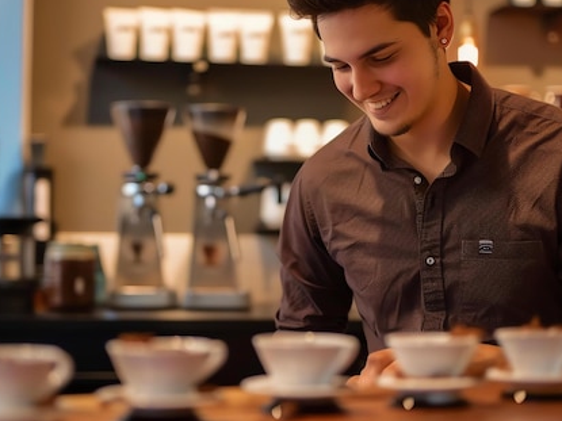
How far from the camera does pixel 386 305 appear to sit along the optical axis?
2.47 m

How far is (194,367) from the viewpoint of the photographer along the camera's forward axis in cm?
138

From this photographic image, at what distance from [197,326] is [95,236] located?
114cm

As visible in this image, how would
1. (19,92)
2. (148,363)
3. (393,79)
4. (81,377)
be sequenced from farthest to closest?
(19,92), (81,377), (393,79), (148,363)

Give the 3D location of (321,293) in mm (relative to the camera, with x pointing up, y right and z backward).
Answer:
(-163, 80, -2593)

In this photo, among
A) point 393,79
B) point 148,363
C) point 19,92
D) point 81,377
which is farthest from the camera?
point 19,92

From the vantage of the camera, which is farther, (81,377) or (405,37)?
(81,377)

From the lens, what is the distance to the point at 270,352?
1.47 meters

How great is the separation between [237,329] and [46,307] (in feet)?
2.20

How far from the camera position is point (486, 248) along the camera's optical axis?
2.37 metres

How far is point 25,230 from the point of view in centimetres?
416

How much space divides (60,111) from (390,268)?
103 inches

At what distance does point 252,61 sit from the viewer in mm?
4743

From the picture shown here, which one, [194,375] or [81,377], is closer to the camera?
[194,375]

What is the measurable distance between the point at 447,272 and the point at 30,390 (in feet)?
4.07

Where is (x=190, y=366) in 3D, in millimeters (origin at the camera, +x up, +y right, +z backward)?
(-163, -95, -1376)

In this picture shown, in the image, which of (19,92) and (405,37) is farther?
(19,92)

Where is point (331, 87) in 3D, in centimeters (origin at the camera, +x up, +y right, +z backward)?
(46, 19, -489)

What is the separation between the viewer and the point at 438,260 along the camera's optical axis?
240 cm

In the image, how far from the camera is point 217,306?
163 inches

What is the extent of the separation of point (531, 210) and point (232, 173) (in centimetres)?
258

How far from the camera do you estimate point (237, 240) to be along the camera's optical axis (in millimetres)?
4819

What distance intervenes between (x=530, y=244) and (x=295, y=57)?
2516 mm
